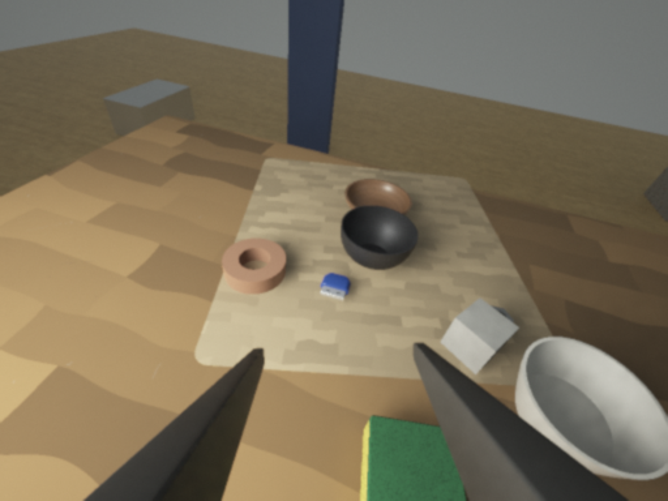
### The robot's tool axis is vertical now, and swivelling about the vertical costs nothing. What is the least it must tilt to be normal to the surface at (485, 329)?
about 0°

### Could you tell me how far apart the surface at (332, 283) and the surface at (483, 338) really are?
about 5.7 inches

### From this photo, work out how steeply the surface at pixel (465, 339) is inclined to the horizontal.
about 90°

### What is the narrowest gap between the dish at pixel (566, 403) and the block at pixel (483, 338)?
about 0.6 inches

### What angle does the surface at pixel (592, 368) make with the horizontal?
about 72°

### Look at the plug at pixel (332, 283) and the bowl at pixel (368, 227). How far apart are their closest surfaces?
about 0.7 inches

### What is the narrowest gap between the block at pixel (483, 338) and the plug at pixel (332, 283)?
about 3.9 inches

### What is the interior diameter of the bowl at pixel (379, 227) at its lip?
about 3.2 inches

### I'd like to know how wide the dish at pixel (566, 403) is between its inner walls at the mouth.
about 3.8 inches

